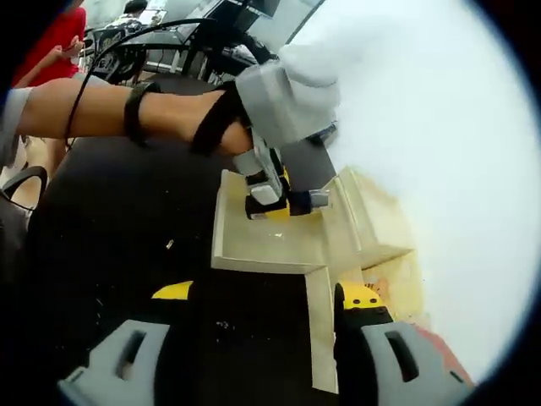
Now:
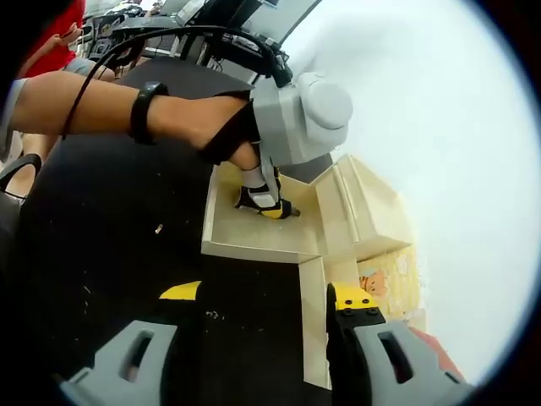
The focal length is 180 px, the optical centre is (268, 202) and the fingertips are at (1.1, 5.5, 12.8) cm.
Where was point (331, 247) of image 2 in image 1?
[335, 257]
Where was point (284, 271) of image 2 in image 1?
[291, 282]
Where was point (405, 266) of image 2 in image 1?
[408, 272]
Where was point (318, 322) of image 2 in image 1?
[325, 330]
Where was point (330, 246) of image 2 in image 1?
[335, 256]
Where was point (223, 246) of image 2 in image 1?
[232, 260]
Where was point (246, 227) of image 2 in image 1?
[253, 239]
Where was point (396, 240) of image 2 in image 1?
[398, 247]
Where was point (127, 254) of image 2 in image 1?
[138, 268]
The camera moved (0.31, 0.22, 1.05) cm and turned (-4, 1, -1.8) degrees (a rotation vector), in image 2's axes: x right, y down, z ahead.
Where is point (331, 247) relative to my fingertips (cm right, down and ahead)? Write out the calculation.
Same point in image 1: (335, 257)
Lens distortion: small
Without the rotation = (335, 257) rotated by (4, -1, 1.8) degrees = (329, 245)
Shift in x = 329 - 331 = -2 px, too small to triangulate
Estimated depth ≈ 23.7 cm
Right of the camera ≈ 9.0 cm
Down from the camera ≈ 6.3 cm
Offset = (right, down, depth) - fingertips = (9.0, 6.3, 23.7) - (1.1, 5.5, 12.8) = (7.9, 0.8, 10.9) cm
Between the fingers? no
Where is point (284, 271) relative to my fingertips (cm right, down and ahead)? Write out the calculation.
Same point in image 1: (291, 282)
Lens distortion: small
Without the rotation = (291, 282) rotated by (4, -1, 1.8) degrees = (285, 268)
Shift in y = 268 - 271 = -3 px, too small to triangulate
Estimated depth ≈ 26.2 cm
Right of the camera ≈ 2.5 cm
Down from the camera ≈ 10.7 cm
Offset = (right, down, depth) - fingertips = (2.5, 10.7, 26.2) - (1.1, 5.5, 12.8) = (1.4, 5.2, 13.4) cm
Between the fingers? no
